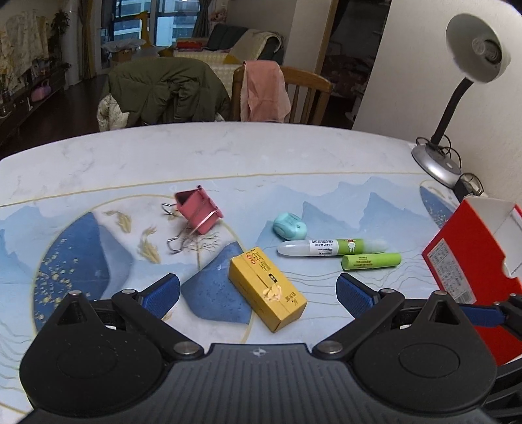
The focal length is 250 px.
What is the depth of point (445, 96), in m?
0.600
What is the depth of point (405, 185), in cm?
42.1
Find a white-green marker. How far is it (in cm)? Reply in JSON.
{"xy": [330, 247], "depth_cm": 25.9}
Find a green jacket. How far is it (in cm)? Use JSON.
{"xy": [170, 91], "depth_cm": 92.7}
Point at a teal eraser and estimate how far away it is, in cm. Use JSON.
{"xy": [290, 225], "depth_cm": 26.7}
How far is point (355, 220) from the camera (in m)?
0.321
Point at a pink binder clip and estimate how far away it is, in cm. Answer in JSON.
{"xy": [198, 212], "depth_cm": 24.4}
